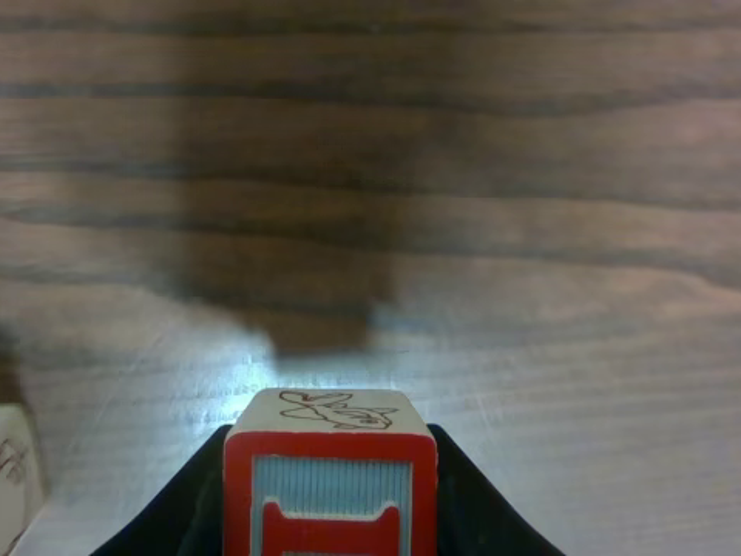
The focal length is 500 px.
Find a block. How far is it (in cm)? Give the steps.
Location: (328, 448)
Edge pixels: (224, 472), (436, 472)
Size in pixels = 436 - 224 = 212 px
Physical size ~ 3.1 cm
Depth = focal length * physical size / size in pixels = 500 * 3.1 / 212 = 7.3 cm
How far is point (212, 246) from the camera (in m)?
0.114
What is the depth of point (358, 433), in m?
0.071
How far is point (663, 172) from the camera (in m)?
0.115
